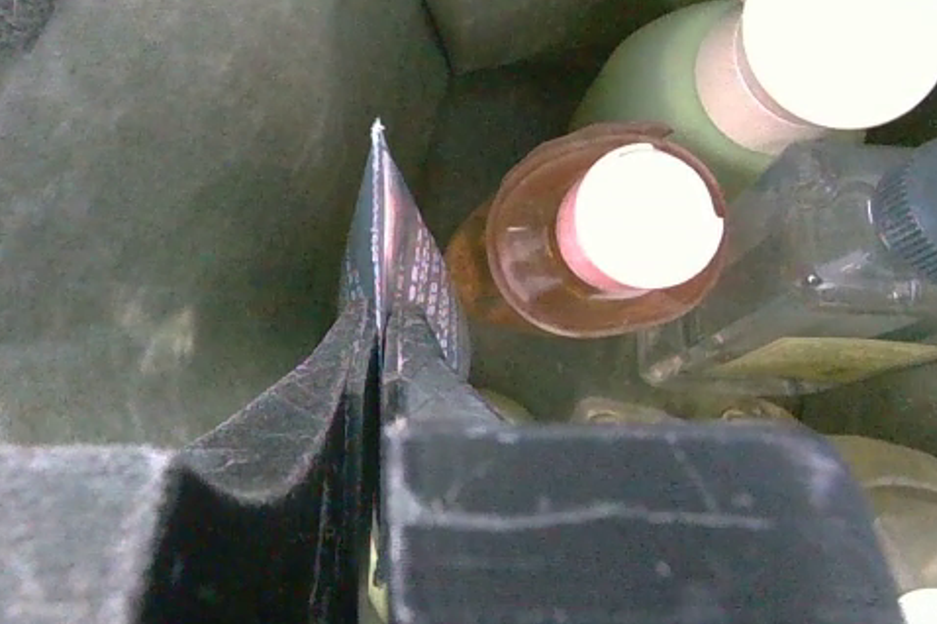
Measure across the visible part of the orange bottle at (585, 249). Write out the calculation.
Real span ~ 5.1 cm
Edges: (585, 128), (585, 336)
Span in the image = 336 - 128 = 208 px
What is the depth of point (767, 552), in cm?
3.0
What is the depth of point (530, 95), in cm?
35.2
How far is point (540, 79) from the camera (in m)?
0.346
